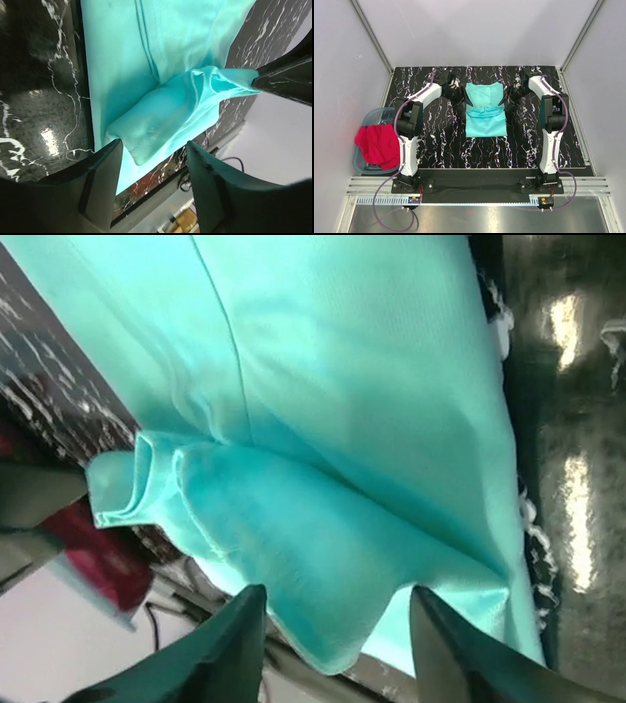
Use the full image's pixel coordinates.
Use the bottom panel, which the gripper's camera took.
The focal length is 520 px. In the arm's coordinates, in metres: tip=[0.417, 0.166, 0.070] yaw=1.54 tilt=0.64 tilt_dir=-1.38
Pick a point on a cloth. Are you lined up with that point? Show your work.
Cloth: at (338, 400)
Going straight down, the gripper lands at: (417, 492)
Gap right in the picture: about -0.032 m
Gap up in the picture: about 0.022 m
Picture right, in the arm's axes = (cos(yaw), sin(yaw)) = (cos(1.54), sin(1.54)) = (0.031, 1.000)
Picture up, in the arm's axes = (-sin(yaw), cos(yaw)) = (-1.000, 0.031)
Move = gap right * picture right + gap up * picture up = -0.032 * (0.031, 1.000) + 0.022 * (-1.000, 0.031) = (-0.023, -0.031) m
New position = tip + move = (0.417, 0.166) + (-0.023, -0.031) = (0.394, 0.135) m
Distance to move = sqrt((-0.023)^2 + (-0.031)^2) = 0.039 m
Lined up (within 0.02 m)? 0.039 >= 0.02, so no
